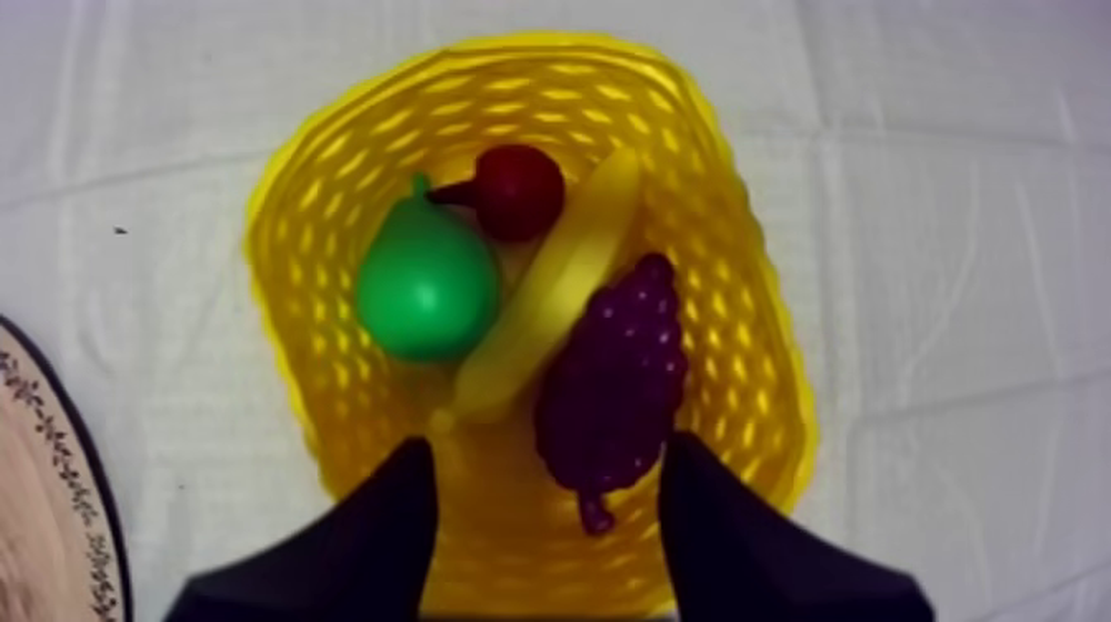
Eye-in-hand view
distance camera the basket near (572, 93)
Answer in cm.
27

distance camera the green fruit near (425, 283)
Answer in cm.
26

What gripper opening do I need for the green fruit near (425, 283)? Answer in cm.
6

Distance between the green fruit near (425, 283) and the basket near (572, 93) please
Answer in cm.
10

